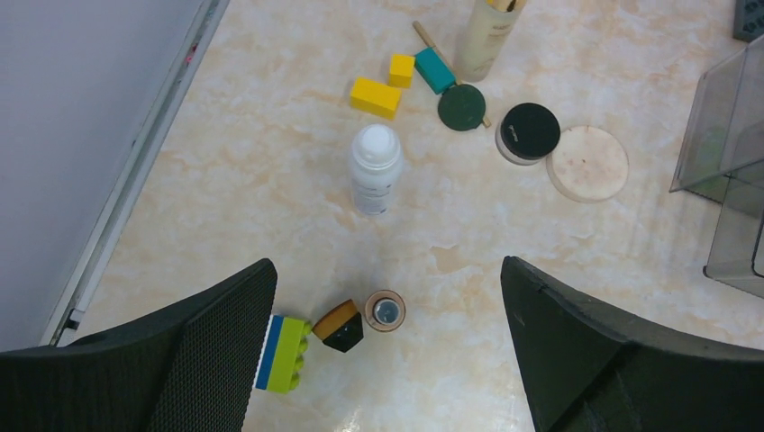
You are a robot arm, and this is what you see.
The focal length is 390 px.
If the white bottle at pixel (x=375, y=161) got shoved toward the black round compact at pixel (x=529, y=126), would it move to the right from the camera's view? Yes
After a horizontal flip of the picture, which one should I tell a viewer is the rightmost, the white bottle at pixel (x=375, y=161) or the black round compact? The white bottle
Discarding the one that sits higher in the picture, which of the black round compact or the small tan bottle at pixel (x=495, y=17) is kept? The black round compact
